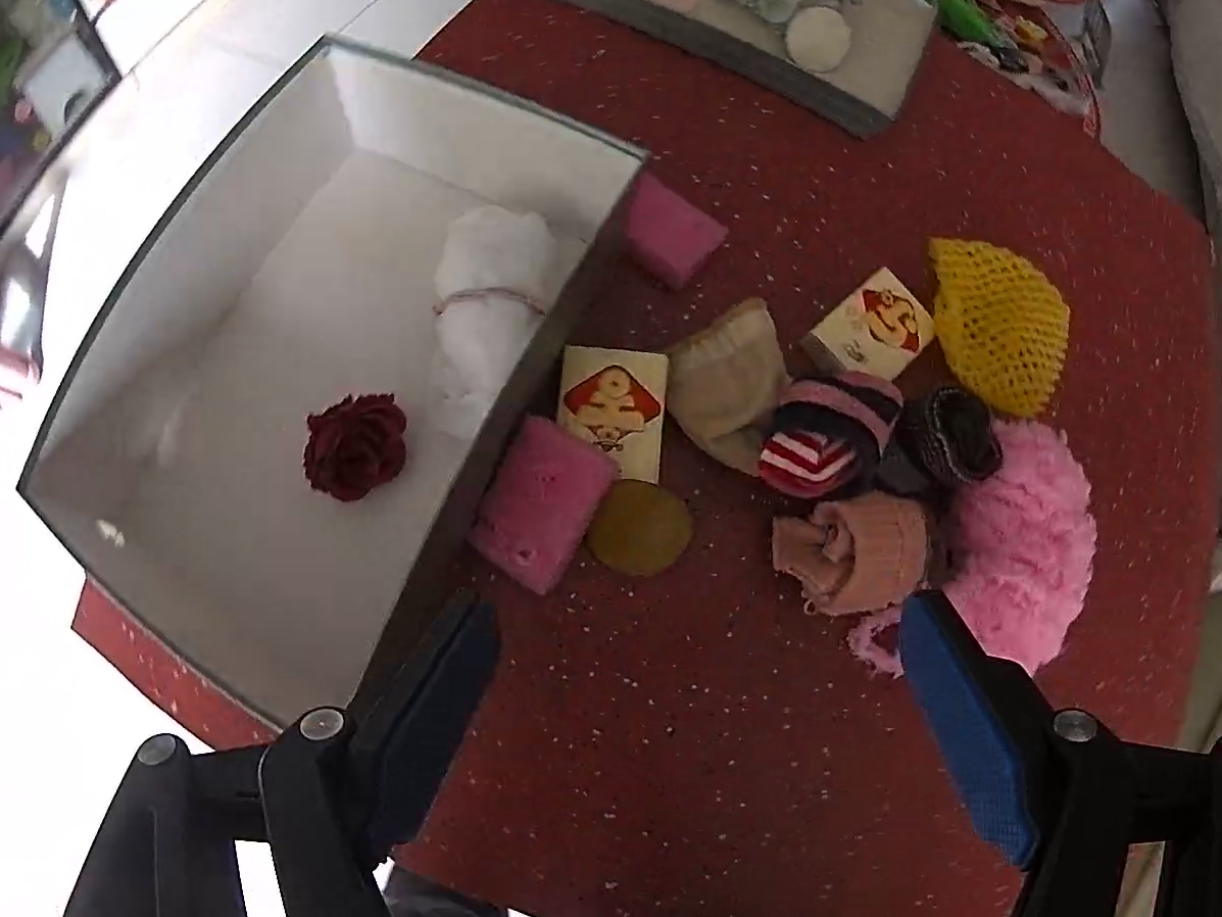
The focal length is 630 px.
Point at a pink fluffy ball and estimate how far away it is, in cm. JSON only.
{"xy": [1031, 539], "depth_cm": 29.2}
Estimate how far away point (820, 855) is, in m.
0.287
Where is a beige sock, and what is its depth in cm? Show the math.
Position in the image: (730, 386)
Edges: (699, 448), (752, 297)
Span in the image = sqrt((752 - 699)**2 + (448 - 297)**2) = 160 px
Physical span ~ 8.0 cm
Distance = focal length * physical span / span in the image = 630 * 8.0 / 160 = 31.5 cm
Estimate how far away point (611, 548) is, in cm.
29.8
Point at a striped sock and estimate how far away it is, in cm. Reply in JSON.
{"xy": [822, 447], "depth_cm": 28.0}
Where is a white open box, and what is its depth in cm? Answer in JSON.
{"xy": [485, 100], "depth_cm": 25.8}
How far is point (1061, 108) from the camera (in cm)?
72.7
